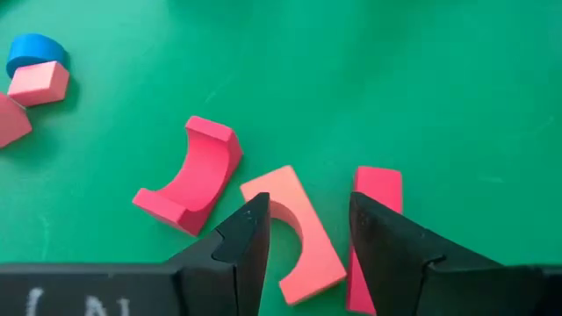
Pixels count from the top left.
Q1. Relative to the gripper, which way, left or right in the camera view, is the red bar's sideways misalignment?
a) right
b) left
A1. a

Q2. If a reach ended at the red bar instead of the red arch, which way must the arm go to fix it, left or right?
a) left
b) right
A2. a

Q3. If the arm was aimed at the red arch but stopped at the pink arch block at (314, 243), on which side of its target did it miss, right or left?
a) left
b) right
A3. b

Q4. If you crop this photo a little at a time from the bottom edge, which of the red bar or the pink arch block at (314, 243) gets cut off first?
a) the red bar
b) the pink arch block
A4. b

